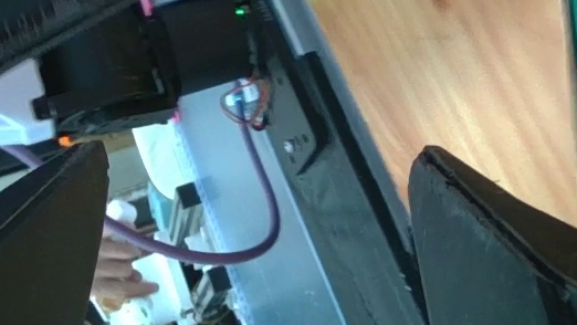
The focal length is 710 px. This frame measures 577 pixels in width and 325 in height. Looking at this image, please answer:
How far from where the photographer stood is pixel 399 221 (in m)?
0.391

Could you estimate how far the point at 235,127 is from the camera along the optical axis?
2.073 feet

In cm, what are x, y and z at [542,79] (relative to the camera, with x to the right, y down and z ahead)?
(8.2, -2.8, 23.3)

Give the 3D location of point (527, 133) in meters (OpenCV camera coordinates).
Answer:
(0.082, -0.011, 0.250)

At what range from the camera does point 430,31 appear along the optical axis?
0.285m

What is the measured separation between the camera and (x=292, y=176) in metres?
0.497

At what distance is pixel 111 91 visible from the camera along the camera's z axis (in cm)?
40.5

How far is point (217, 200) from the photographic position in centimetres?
81.9

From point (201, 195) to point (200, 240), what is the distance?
10.4cm

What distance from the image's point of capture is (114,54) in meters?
0.409

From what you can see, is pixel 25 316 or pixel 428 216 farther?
pixel 428 216

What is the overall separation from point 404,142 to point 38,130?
0.671 feet

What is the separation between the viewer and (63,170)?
0.120 m

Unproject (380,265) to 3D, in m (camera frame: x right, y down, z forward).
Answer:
(0.052, 0.057, 0.419)

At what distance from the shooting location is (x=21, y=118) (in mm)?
391

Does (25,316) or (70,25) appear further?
(70,25)

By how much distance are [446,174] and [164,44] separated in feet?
1.109

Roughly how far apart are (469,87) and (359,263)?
0.641ft

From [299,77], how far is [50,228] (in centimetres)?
32.9

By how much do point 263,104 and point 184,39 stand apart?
0.262ft
